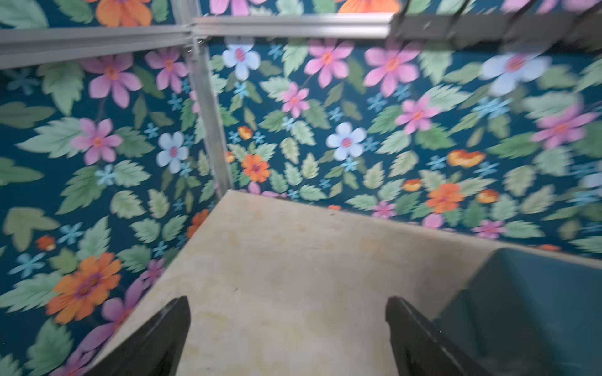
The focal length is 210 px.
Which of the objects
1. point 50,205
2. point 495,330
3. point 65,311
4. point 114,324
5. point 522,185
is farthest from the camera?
point 522,185

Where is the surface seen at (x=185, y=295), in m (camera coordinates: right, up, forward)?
(-0.210, -0.196, 0.417)

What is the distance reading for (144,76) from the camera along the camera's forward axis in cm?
39.3

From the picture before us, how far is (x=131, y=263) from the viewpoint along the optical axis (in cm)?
42.1

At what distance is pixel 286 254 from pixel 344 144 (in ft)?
0.920

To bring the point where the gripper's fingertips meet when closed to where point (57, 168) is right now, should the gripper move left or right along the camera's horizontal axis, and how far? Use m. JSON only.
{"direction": "left", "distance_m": 0.333}

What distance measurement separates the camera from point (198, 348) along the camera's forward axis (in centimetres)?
34.4

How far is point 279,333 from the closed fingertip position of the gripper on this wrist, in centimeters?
32.1

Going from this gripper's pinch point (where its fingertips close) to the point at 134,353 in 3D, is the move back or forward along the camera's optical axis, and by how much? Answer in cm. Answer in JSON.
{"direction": "back", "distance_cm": 3.1}

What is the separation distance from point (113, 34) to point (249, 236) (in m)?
0.420

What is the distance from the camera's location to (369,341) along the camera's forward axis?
13.74 inches

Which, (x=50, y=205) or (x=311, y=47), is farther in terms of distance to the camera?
(x=311, y=47)

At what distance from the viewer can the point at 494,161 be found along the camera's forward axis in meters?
0.444

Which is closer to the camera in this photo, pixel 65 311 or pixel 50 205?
pixel 50 205

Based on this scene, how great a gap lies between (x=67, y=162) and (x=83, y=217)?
8.6 cm

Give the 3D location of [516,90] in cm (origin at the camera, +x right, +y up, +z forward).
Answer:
(40.2, 16.6, 37.3)

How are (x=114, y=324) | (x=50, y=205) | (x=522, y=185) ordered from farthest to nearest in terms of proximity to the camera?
(x=522, y=185)
(x=114, y=324)
(x=50, y=205)

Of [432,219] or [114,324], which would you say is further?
[432,219]

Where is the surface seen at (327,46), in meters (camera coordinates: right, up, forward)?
(0.070, 0.264, 0.411)

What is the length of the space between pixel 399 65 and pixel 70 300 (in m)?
0.683

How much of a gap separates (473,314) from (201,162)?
590mm

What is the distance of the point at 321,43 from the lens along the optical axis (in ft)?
1.349

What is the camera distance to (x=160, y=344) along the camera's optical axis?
75mm

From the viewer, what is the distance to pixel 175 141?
48.2 cm

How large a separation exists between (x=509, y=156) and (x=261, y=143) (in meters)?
0.550

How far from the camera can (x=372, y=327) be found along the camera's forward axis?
36.5 centimetres

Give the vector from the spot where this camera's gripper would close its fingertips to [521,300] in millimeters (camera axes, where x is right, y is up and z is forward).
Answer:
(199, -40, 85)
